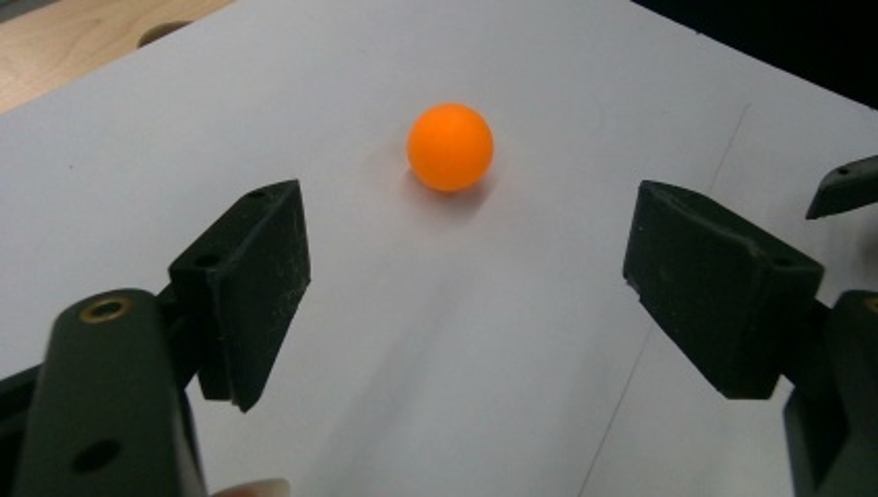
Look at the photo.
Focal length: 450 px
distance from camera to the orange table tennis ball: 19.2 centimetres
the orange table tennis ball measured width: 3.7 centimetres
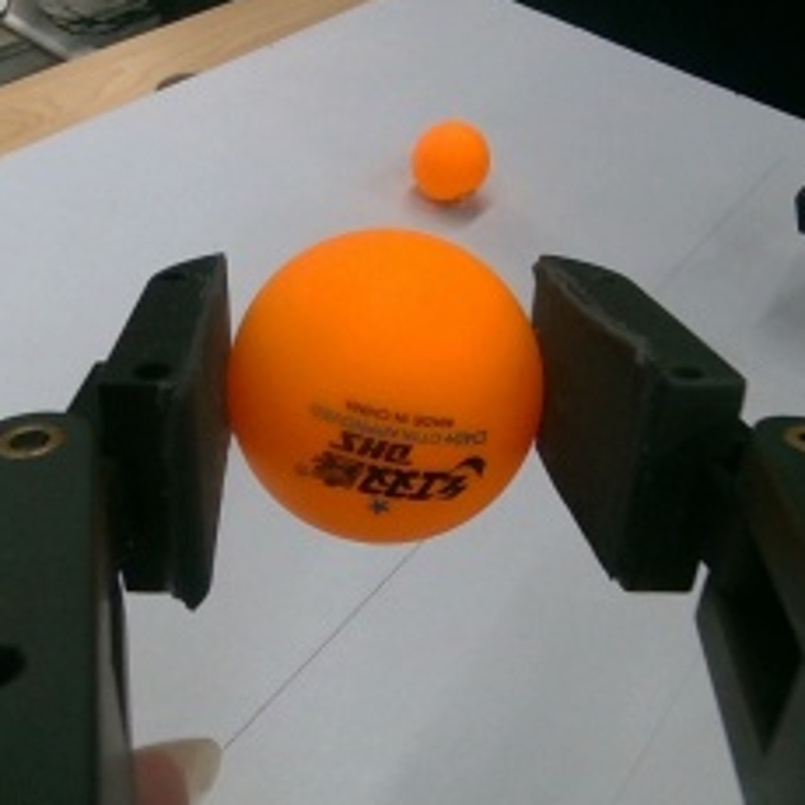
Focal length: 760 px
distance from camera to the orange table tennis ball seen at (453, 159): 37.5 centimetres
